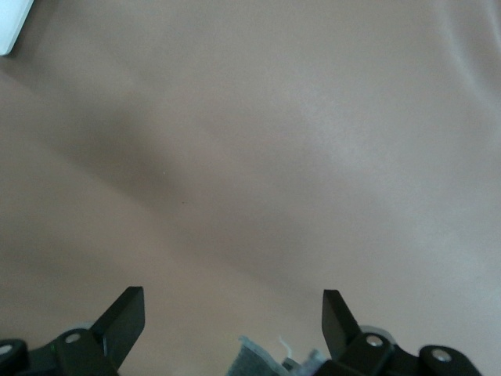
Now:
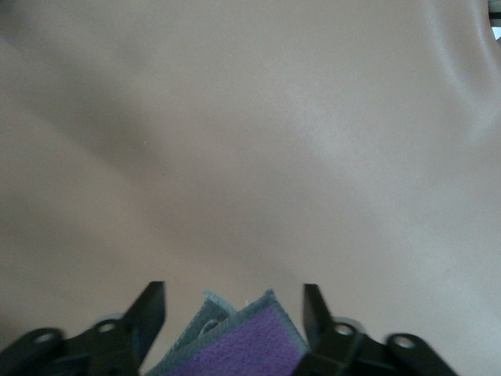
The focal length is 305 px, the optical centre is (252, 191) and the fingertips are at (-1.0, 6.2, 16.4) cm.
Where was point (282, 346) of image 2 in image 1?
out of view
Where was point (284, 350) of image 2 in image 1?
out of view
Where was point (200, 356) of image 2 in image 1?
out of view
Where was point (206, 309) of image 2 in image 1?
[243, 357]
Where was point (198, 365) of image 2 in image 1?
out of view
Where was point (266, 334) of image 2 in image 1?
out of view
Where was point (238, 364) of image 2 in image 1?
out of view
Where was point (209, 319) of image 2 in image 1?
[248, 369]
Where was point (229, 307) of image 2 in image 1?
[268, 357]
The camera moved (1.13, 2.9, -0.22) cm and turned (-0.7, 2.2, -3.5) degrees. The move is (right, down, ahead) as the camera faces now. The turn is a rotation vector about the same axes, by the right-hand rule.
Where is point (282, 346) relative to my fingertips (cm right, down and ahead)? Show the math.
Same point in image 1: out of view, so can't triangulate
Depth by eye ≈ 14.8 cm
Right of the camera = (x - centre x) × depth / focal length = (282 - 252) × 14.8 / 305 = 1.5 cm
Down from the camera = (y - centre y) × depth / focal length = (346 - 191) × 14.8 / 305 = 7.5 cm
Offset = (right, down, depth) - fingertips = (1.5, 7.5, 14.8) - (-1.0, 6.2, 16.4) = (2.5, 1.3, -1.6) cm
Between the fingers? maybe
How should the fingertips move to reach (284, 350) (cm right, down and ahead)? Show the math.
Same point in image 1: out of view, so can't triangulate
Depth by eye ≈ 14.7 cm
Right of the camera = (x - centre x) × depth / focal length = (284 - 252) × 14.7 / 305 = 1.5 cm
Down from the camera = (y - centre y) × depth / focal length = (350 - 191) × 14.7 / 305 = 7.7 cm
Offset = (right, down, depth) - fingertips = (1.5, 7.7, 14.7) - (-1.0, 6.2, 16.4) = (2.5, 1.5, -1.7) cm
Between the fingers? maybe
